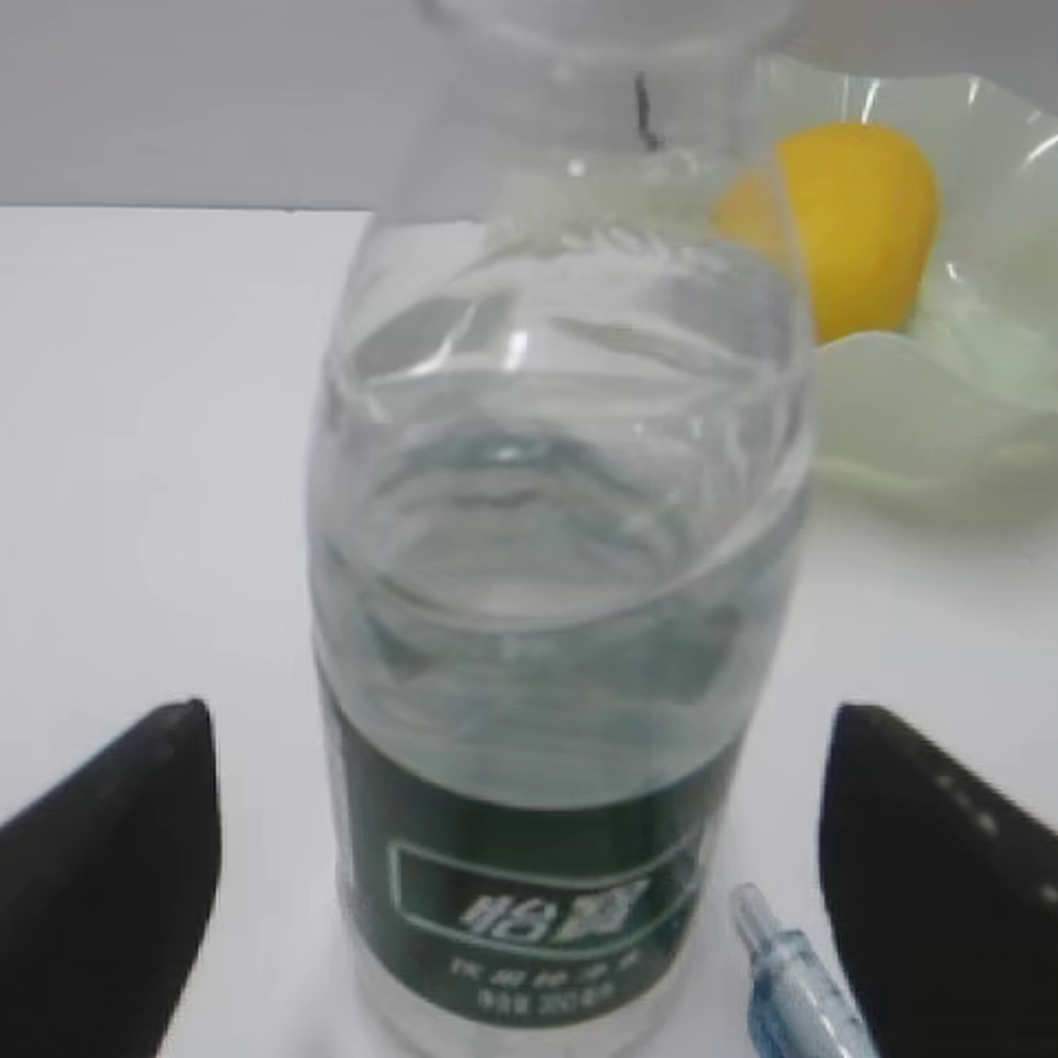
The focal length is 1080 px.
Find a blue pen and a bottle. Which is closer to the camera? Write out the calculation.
Blue pen: at (803, 1015), depth ≈ 17.6 cm
Bottle: at (563, 662), depth ≈ 11.3 cm
Depths: 11.3 < 17.6
Closer: bottle
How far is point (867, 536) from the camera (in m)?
0.278
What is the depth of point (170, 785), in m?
0.104
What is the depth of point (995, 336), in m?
0.351
